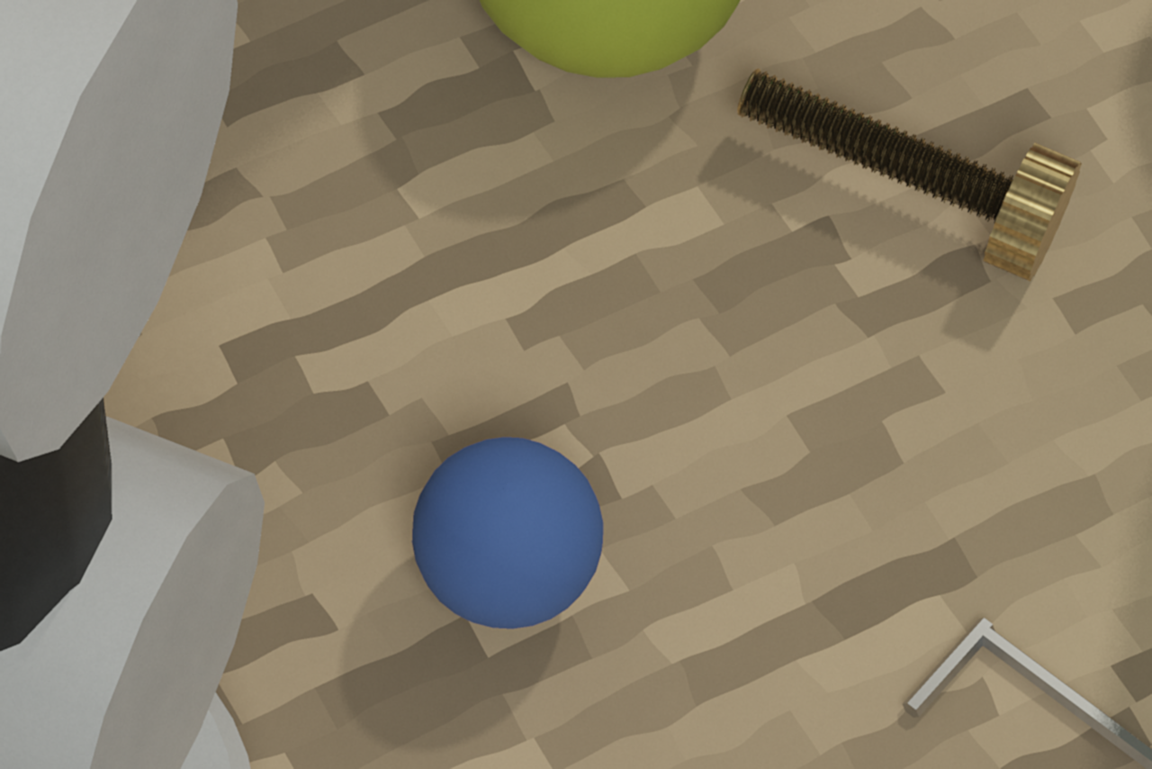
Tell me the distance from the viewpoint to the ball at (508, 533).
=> 77.3 cm
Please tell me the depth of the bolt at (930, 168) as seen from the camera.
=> 84.7 cm
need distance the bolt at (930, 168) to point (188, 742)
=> 24.7 cm
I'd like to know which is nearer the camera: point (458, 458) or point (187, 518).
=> Point (187, 518)
